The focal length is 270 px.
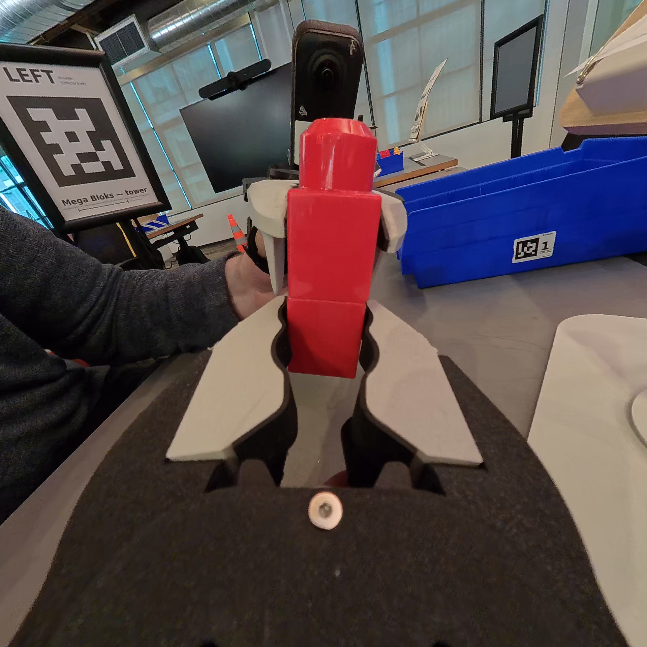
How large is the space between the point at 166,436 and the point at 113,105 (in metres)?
0.854

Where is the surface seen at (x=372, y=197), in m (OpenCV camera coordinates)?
(0.016, -0.042, 0.091)

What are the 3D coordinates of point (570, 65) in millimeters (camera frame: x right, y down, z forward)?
(3023, -3159, 3320)

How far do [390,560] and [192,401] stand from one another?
0.189 feet

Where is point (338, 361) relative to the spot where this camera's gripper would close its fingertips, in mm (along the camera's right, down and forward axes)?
(6, 27, -23)

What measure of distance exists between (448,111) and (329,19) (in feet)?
6.666

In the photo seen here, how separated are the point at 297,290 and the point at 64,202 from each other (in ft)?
2.483

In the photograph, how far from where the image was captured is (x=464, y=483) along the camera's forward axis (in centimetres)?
5.7

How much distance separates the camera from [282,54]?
12.463 ft

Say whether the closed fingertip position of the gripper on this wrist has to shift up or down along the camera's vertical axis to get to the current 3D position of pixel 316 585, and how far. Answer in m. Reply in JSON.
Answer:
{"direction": "down", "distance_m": 0.050}

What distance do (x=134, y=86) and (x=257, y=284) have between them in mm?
6499

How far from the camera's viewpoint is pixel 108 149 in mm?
610

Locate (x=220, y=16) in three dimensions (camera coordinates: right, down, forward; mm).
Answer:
(-1295, -3863, 3414)

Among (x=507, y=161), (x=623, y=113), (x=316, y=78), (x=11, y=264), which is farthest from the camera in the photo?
(x=507, y=161)

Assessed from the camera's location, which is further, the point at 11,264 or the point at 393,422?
the point at 11,264

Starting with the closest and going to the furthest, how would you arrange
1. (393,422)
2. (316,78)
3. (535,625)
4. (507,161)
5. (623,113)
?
(535,625)
(393,422)
(623,113)
(316,78)
(507,161)

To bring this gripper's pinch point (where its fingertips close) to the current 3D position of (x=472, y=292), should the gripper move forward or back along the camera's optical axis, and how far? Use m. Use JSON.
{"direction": "forward", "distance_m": 0.182}

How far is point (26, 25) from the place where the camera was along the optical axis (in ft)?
8.735

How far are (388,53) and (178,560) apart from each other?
214.55 inches

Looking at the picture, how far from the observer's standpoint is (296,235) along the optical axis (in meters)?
0.097

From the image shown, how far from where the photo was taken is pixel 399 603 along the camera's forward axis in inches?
1.55

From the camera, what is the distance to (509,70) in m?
1.291

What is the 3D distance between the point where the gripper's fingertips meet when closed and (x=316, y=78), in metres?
0.152

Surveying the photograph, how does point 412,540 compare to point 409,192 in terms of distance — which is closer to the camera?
point 412,540

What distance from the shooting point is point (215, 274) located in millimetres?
288

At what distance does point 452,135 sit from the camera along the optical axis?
404.4cm

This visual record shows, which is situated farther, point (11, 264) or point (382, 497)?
point (11, 264)
